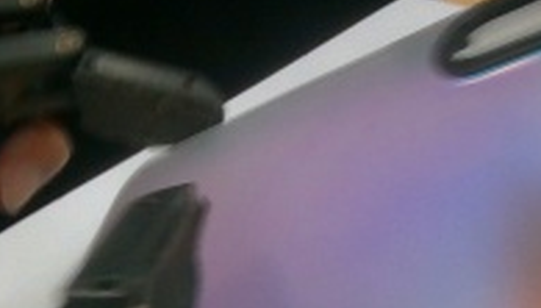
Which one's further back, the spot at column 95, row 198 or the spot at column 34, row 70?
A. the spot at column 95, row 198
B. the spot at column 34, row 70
A
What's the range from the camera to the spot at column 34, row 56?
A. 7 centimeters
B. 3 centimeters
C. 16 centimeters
C
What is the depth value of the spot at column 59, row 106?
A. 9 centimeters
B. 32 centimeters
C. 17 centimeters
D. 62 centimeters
C
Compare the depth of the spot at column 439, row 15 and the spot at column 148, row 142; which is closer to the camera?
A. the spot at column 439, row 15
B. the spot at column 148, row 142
B
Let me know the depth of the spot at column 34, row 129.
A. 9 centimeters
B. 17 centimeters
B
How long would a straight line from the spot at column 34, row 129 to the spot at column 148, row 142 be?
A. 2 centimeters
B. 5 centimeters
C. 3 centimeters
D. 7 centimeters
C
